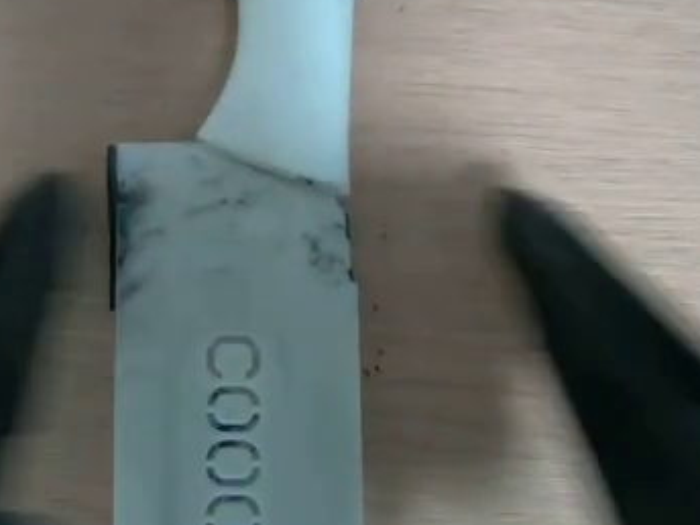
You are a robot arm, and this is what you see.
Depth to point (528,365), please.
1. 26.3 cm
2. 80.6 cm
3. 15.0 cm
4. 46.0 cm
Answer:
3.
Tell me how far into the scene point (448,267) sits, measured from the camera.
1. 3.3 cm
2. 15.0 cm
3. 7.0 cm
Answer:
2.
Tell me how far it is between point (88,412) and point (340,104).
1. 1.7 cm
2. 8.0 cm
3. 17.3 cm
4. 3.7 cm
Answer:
2.
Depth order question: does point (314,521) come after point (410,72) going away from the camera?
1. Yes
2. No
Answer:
2.
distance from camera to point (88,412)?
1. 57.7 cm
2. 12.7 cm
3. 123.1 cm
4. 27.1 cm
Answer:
2.
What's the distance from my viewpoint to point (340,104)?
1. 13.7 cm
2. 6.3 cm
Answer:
1.
